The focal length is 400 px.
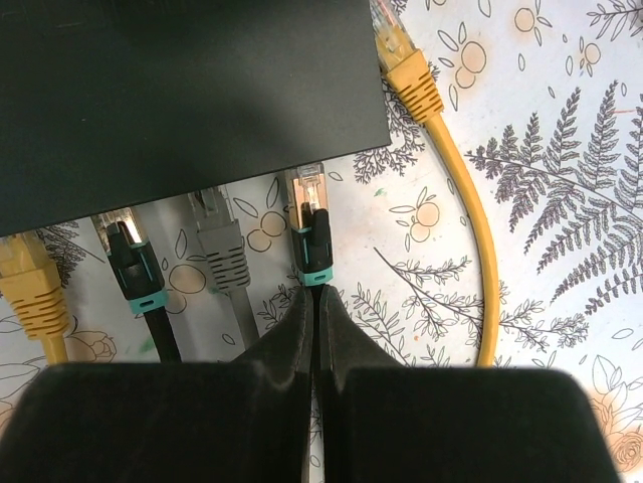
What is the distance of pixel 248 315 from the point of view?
0.142m

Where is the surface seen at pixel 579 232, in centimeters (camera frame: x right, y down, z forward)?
(11.5, -0.6, 17.4)

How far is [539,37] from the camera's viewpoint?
148mm

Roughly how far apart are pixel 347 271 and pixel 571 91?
0.378 ft

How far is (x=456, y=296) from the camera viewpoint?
169 millimetres

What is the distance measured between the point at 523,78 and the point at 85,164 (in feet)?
0.504

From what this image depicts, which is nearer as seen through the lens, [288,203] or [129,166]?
[129,166]

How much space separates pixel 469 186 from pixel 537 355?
0.094m

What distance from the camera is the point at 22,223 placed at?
0.102m

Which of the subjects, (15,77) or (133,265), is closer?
(15,77)

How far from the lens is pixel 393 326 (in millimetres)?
165

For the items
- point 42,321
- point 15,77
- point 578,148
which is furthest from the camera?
point 578,148

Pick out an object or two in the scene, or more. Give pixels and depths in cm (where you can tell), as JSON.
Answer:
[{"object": "teal band", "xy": [317, 277]}, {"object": "loose yellow plug", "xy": [406, 70], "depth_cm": 12.8}, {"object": "grey plug", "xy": [224, 250], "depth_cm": 12.8}, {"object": "switch", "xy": [182, 90], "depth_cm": 10.0}, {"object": "black plug", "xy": [136, 268], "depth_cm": 12.1}]

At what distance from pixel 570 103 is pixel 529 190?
3.8cm

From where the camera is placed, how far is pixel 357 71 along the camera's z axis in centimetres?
10.8

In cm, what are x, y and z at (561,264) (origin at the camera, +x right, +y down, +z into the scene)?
(10.8, 0.8, 17.6)

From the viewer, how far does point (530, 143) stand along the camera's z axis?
15.8 cm

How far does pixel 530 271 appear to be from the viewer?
0.570 ft
